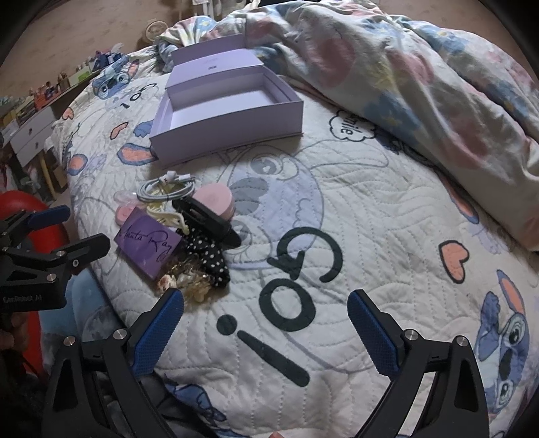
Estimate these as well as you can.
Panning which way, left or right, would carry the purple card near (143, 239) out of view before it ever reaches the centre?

right

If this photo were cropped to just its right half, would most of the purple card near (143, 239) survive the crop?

no

